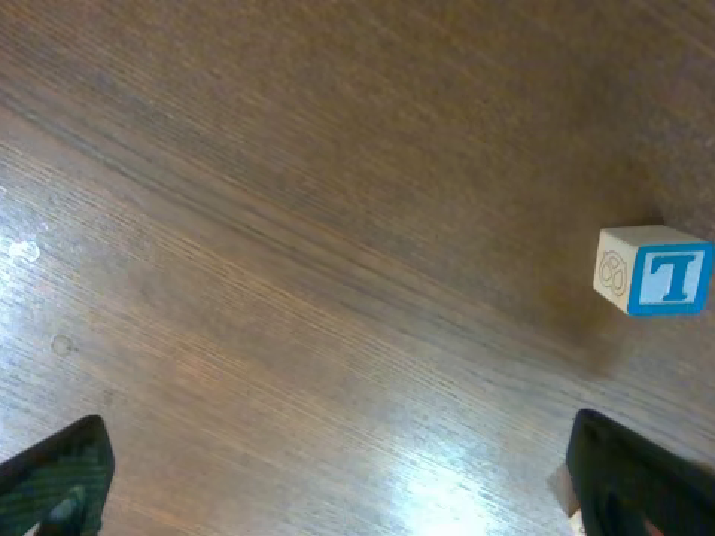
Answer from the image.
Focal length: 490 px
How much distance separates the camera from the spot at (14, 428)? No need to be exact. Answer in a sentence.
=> It's roughly 10 in from the lens.
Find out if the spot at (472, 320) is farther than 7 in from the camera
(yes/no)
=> yes
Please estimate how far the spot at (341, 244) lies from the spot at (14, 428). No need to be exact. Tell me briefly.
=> Roughly 8 in.
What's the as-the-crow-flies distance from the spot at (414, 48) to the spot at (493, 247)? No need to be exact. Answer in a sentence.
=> They're about 4 in apart.
